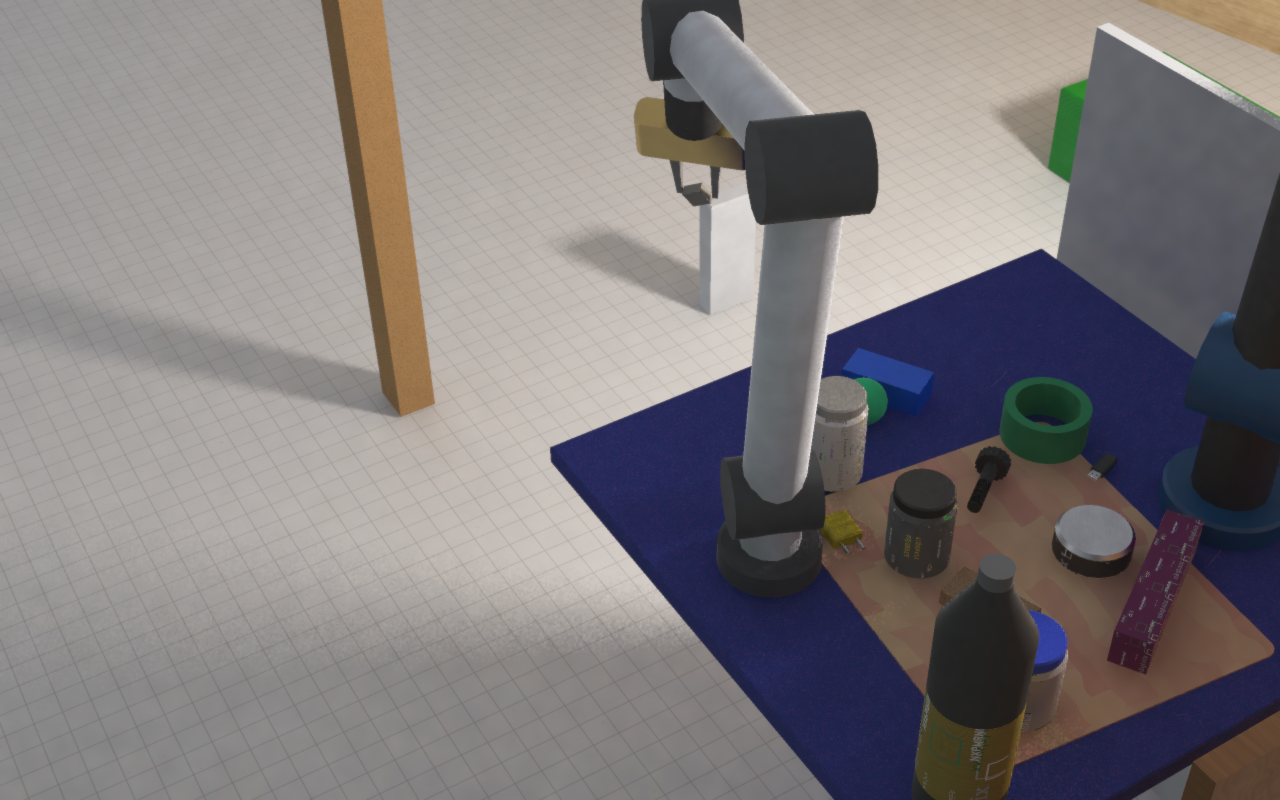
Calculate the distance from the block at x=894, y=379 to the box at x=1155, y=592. 0.43 m
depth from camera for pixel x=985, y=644 1.37 m
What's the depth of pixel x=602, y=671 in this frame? 2.75 m
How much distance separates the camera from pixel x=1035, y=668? 1.55 m
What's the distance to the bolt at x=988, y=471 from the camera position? 1.86 m
